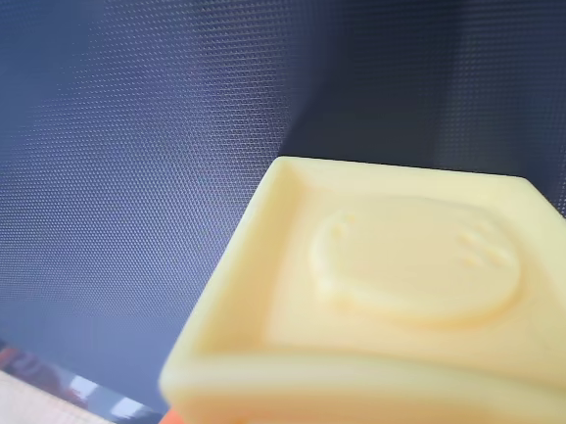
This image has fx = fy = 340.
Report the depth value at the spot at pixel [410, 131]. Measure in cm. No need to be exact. Approx. 16 cm.
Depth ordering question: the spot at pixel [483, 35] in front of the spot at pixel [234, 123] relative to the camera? Yes.
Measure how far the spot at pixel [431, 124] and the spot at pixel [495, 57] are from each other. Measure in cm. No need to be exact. Approx. 3 cm.
